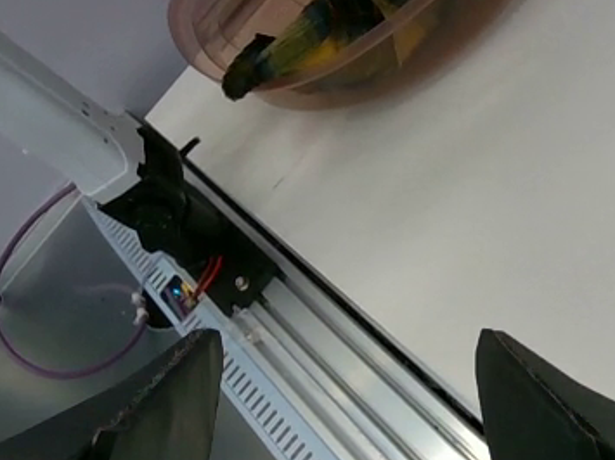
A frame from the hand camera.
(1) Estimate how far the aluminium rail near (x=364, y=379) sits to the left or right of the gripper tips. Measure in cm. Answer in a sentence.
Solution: The left-right offset of the aluminium rail near (x=364, y=379) with respect to the end effector is 1.2 cm to the right.
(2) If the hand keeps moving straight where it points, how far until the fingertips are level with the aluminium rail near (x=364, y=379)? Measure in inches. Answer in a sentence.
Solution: Measured along the approach axis, the fingertips are short of the aluminium rail near (x=364, y=379) by 7.7 in.
